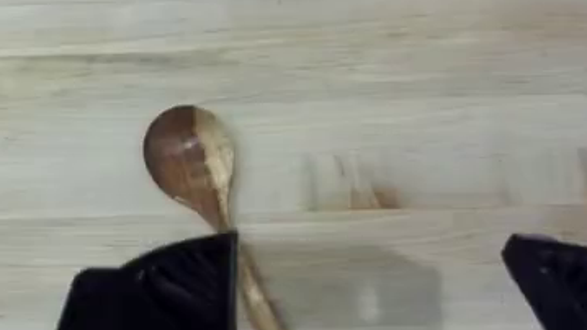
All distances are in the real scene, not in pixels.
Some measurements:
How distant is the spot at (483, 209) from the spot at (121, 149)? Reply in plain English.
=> ~0.294 m
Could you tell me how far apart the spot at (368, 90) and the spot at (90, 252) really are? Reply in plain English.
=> approx 0.261 m
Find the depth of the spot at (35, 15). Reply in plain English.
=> It's about 0.496 m away.
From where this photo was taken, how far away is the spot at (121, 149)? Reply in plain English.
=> Around 0.477 m.
